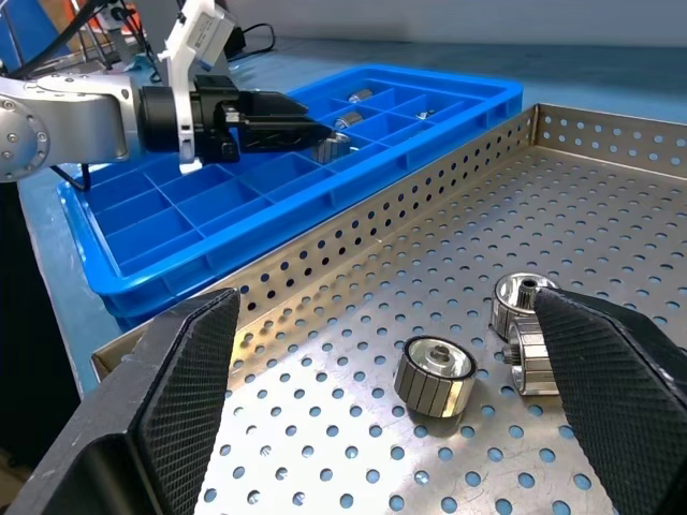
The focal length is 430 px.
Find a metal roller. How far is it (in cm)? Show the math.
Pixel: (435, 374)
Endpoints: (398, 365), (471, 388)
Size in pixels = √((471 - 398)² + (388 - 365)²) = 77 px
Physical size ≈ 3.2 cm
Distance = focal length · physical size / size in pixels = 430 · 3.2 / 77 = 17.9 cm
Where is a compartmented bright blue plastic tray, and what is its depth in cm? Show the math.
Pixel: (158, 233)
Endpoints: (82, 260), (520, 86)
Size in pixels = √((520 - 82)² + (260 - 86)²) = 471 px
Physical size ≈ 36.8 cm
Distance = focal length · physical size / size in pixels = 430 · 36.8 / 471 = 33.6 cm
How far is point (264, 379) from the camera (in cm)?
23.3
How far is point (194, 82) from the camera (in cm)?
31.0
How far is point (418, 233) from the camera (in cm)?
31.8
